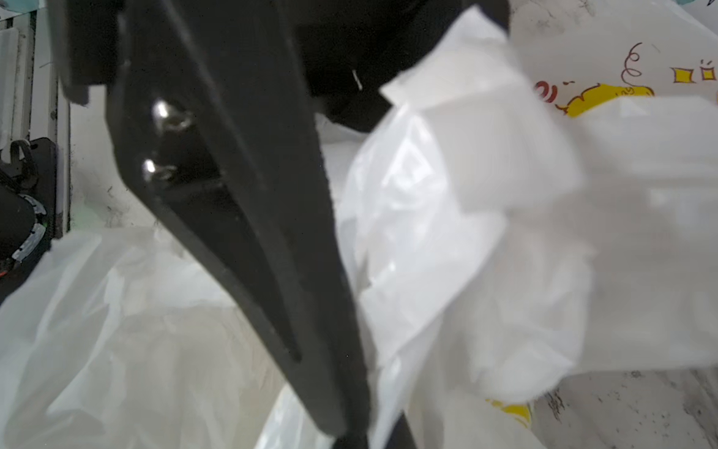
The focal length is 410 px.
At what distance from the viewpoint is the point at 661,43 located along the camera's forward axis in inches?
15.79

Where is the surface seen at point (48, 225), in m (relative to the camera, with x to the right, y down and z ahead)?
(-0.303, 0.000, 0.403)

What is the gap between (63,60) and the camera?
0.288ft

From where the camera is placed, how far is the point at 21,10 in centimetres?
51.7

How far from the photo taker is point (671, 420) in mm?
332

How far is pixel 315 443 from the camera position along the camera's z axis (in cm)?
13.3

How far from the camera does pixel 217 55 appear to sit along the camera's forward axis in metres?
0.063

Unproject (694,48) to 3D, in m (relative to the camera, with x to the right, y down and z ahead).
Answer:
(0.333, -0.164, 0.393)

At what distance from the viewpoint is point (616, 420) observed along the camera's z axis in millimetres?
334

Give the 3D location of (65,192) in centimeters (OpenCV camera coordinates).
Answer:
(-30.4, -3.3, 42.5)

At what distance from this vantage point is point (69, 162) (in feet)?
1.443

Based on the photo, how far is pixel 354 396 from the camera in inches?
3.06
